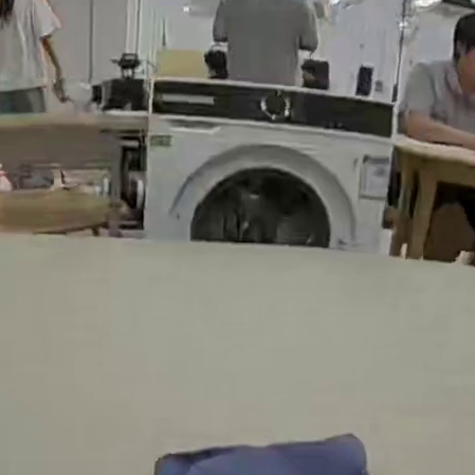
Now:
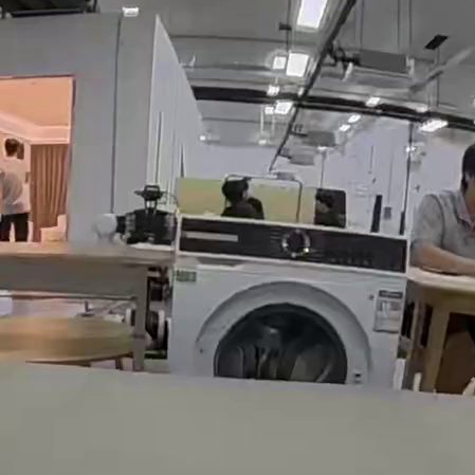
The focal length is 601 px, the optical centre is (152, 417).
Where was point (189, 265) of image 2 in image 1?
[165, 128]
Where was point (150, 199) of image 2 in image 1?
[127, 67]
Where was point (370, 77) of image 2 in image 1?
out of view
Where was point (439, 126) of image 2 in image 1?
[433, 1]
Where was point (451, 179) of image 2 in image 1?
[442, 49]
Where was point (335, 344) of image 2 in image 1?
[318, 210]
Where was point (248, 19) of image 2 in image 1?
out of view
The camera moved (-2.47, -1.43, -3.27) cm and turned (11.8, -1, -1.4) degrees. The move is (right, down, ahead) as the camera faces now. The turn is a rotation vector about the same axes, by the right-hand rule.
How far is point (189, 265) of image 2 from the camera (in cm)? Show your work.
Same point in image 1: (165, 128)
Lens distortion: too large to triangulate
Estimated depth: about 144.7 cm
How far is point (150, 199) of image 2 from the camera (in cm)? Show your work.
Same point in image 1: (127, 67)
Lens distortion: too large to triangulate
Estimated depth: about 282.0 cm
